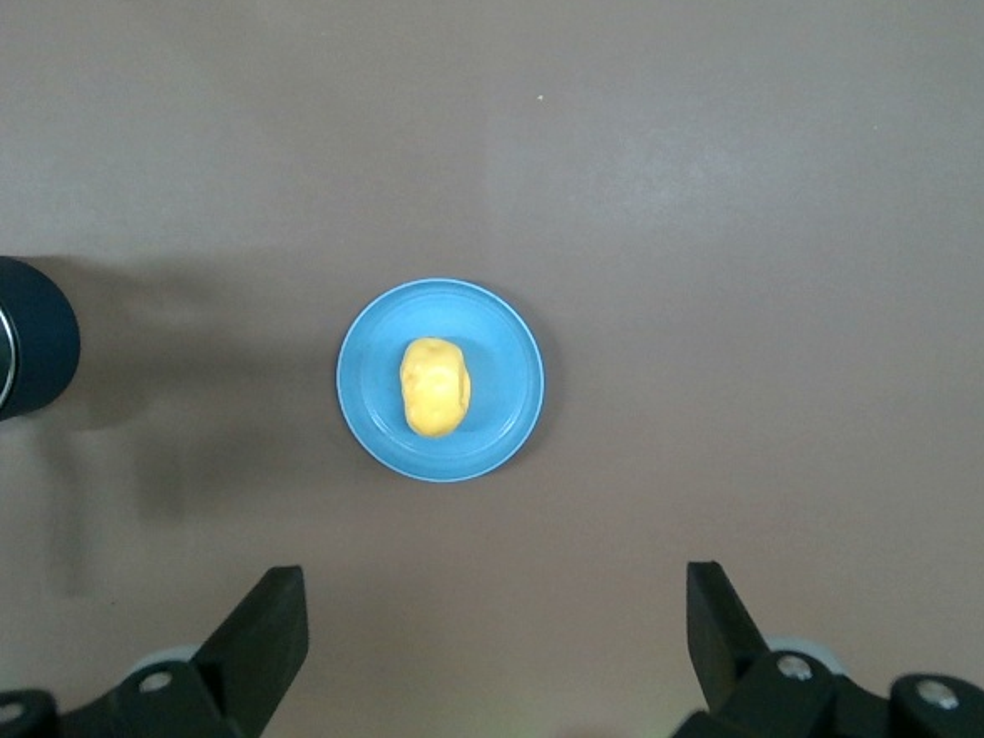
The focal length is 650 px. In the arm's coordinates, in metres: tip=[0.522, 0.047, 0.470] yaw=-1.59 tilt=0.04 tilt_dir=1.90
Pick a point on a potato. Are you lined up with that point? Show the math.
Potato: pixel (435, 387)
Spot straight below the gripper: (541, 337)
Gap right in the picture ≈ -0.094 m
Gap up in the picture ≈ -0.038 m
Picture right, in the arm's axes = (cos(yaw), sin(yaw)) = (cos(-1.59), sin(-1.59)) = (-0.019, -1.000)
Picture up, in the arm's axes = (-sin(yaw), cos(yaw)) = (1.000, -0.019)
Move = gap right × picture right + gap up × picture up = -0.094 × (-0.019, -1.000) + (-0.038) × (1.000, -0.019) = (-0.036, 0.095) m
New position = tip + move = (0.522, 0.047) + (-0.036, 0.095) = (0.486, 0.142) m
Distance to move = √((-0.036)² + 0.095²) = 0.102 m
Lined up (within 0.02 m)? 0.102 ≥ 0.02, so no
